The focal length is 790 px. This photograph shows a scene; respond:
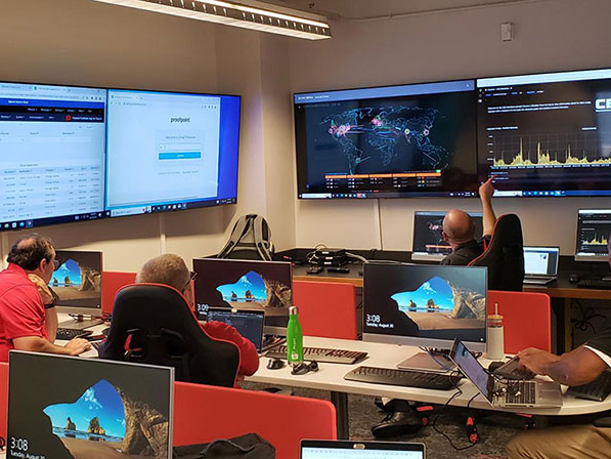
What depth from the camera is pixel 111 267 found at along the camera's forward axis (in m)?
6.06

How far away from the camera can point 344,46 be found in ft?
22.3

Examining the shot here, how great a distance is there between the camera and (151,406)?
2.06m

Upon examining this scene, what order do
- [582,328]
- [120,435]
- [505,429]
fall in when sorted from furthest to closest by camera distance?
[582,328]
[505,429]
[120,435]

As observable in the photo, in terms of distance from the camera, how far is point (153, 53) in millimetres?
6284

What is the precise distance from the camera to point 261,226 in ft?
21.9

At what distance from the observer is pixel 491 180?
609cm

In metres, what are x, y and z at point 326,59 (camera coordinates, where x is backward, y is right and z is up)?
(-6.89, 0.19, 1.48)

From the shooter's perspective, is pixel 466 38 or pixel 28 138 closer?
pixel 28 138

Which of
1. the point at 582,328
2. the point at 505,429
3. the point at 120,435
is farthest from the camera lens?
the point at 582,328

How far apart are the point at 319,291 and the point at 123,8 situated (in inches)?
117

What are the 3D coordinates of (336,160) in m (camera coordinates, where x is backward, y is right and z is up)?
(-6.79, 0.26, 0.59)

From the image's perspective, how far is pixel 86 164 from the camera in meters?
5.51

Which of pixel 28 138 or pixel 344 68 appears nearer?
pixel 28 138

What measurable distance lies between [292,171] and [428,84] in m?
1.52

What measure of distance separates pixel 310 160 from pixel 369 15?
1.32m

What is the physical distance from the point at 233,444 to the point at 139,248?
13.5ft

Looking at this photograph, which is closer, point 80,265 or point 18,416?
point 18,416

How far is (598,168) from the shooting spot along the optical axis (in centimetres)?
572

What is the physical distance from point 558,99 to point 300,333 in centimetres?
308

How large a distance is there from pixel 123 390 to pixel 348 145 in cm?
485

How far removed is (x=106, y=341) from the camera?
3.09 metres

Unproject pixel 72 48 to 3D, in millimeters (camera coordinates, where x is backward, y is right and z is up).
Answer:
(-5565, -1636, 1267)
